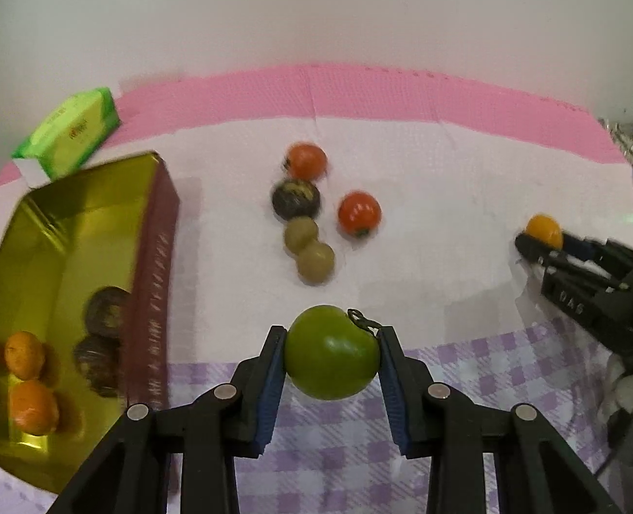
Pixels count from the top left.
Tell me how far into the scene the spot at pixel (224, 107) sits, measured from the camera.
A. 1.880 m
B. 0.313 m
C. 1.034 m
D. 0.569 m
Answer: B
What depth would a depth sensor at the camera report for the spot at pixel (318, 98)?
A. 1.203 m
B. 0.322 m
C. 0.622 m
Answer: B
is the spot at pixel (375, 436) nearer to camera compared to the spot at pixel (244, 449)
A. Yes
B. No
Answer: B
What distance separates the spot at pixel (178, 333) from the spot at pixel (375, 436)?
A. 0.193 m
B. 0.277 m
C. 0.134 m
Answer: C
